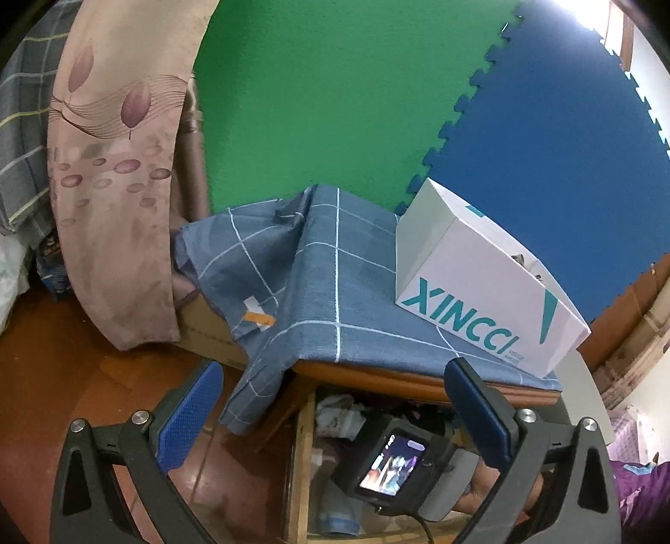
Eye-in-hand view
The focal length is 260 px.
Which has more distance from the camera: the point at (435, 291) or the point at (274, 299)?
The point at (274, 299)
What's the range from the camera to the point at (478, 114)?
43.2 cm
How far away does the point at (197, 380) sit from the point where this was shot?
8.5 cm
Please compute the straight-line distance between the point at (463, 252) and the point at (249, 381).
24.8 cm
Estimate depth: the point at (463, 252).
23.2 cm
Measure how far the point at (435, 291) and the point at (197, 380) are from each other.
23.7 cm
